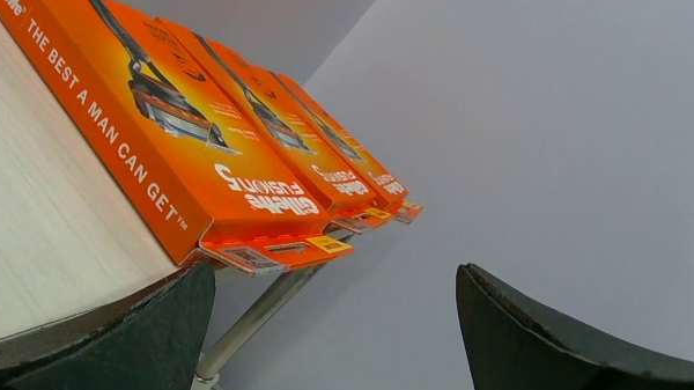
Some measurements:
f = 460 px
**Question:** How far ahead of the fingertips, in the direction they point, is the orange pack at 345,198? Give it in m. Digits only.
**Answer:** 0.117

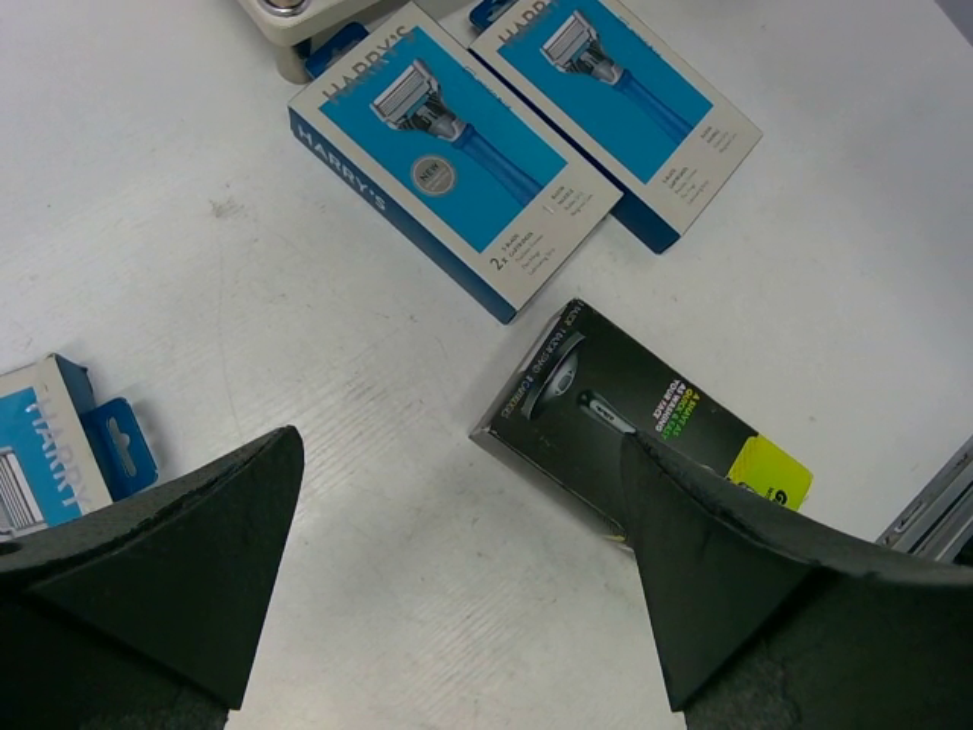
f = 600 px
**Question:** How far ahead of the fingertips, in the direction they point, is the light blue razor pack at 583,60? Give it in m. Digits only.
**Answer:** 0.341

